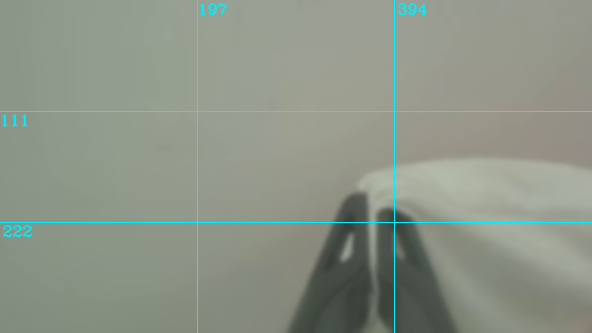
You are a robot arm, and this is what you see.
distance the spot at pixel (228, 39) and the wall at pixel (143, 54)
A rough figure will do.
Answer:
About 56 millimeters apart.
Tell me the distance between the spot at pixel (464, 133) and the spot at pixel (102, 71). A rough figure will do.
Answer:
The distance is about 254 millimeters.
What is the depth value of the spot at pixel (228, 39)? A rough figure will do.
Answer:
I'd estimate 291 millimeters.
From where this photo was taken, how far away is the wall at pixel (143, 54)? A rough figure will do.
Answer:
Roughly 300 millimeters from the viewpoint.
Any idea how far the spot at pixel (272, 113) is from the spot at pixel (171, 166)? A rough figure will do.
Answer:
Approximately 82 millimeters.
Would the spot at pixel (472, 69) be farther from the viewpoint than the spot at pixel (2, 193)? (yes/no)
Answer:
no
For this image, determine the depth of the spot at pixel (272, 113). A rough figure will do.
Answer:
The depth is 308 millimeters.
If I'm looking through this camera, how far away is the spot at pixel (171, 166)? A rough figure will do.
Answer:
I'd say 324 millimeters.
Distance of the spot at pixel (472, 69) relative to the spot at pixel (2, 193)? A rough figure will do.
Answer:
About 344 millimeters, straight-line.
